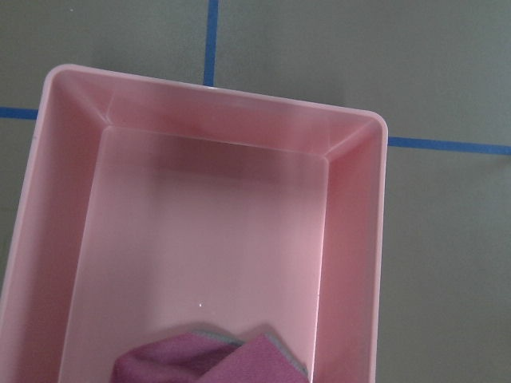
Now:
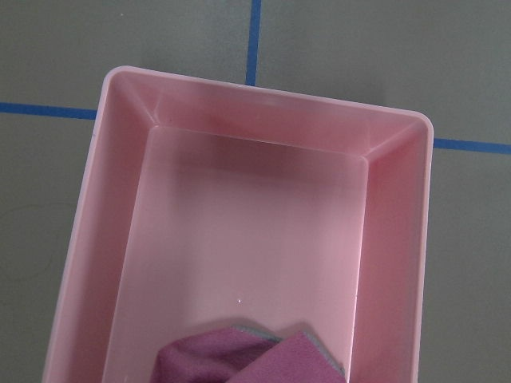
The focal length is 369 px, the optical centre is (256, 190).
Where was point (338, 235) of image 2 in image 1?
[300, 235]
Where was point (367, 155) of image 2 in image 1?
[327, 155]
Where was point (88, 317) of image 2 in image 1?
[36, 329]
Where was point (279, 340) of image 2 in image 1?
[240, 343]
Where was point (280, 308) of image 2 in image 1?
[242, 311]
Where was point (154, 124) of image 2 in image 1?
[106, 124]
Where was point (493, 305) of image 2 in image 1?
[450, 299]
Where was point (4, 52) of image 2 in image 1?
out of view
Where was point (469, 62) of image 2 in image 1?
[425, 62]
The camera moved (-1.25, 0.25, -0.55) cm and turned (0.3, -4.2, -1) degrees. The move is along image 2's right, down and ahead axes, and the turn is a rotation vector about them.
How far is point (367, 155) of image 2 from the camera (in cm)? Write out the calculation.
Same point in image 1: (327, 155)
Lens distortion: small
With the camera's turn undone = (327, 155) rotated by (-0.3, 4.2, 1) degrees = (356, 158)
Parallax in x = 356 - 367 = -11 px
Pixels from centre = 356 - 256 = 100 px
Depth = (focal length * move right - pixels from centre * move ahead) / parallax = (369 * (-1.25) - 100 * (-0.55)) / (-11) = (-461.25 - (-55)) / (-11) = -406.25 / (-11) = 36.9 cm
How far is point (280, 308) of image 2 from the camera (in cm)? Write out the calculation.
Same point in image 1: (242, 311)
Lens distortion: small
With the camera's turn undone = (242, 311) rotated by (-0.3, 4.2, 1) degrees = (267, 313)
Parallax in x = 267 - 280 = -13 px
Pixels from centre = 267 - 256 = 11 px
Depth = (focal length * move right - pixels from centre * move ahead) / parallax = (369 * (-1.25) - 11 * (-0.55)) / (-13) = (-461.25 - (-6.05)) / (-13) = -455.2 / (-13) = 35.0 cm
